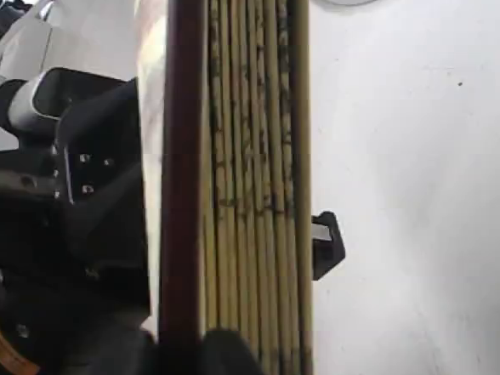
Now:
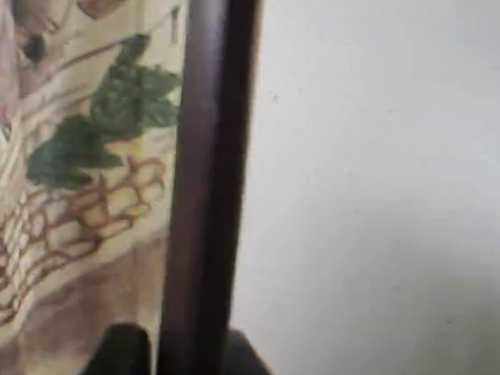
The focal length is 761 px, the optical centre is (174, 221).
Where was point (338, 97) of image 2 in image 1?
out of view
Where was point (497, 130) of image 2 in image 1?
out of view
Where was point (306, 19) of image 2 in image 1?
out of view
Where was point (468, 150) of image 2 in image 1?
out of view
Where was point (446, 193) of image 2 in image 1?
out of view
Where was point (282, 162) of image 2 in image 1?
out of view
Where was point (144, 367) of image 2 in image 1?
on the gripper
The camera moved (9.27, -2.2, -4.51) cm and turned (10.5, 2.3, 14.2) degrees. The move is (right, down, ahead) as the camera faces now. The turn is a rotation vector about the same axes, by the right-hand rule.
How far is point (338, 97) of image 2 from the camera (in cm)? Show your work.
Same point in image 1: out of view, so can't triangulate
Estimated depth: about 32.4 cm
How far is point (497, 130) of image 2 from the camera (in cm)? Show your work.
Same point in image 1: out of view, so can't triangulate
Estimated depth: about 24.8 cm
